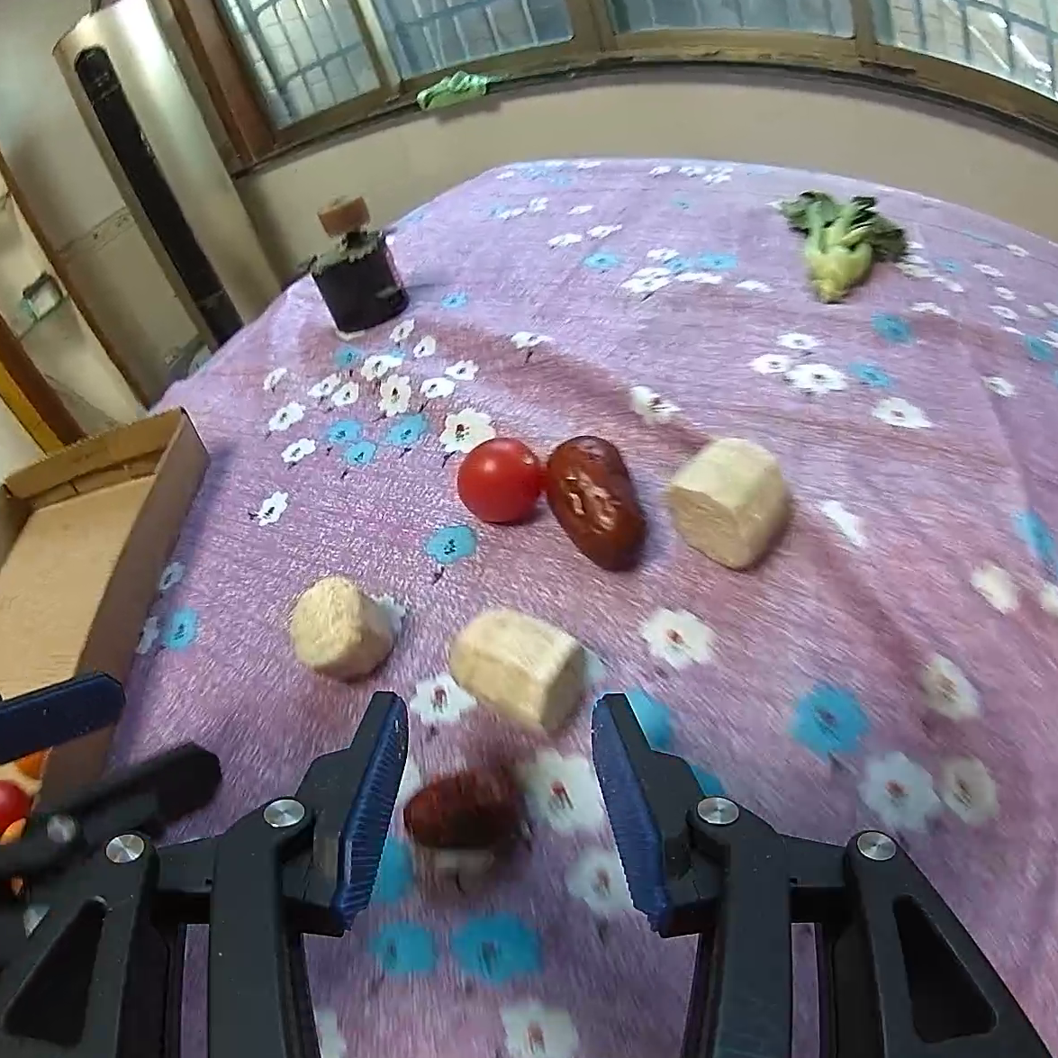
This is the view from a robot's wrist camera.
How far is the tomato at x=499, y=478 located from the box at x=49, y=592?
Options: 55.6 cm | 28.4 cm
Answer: 28.4 cm
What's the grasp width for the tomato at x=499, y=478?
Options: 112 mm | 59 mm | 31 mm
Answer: 31 mm
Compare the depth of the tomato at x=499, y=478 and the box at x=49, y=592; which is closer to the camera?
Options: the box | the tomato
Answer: the tomato
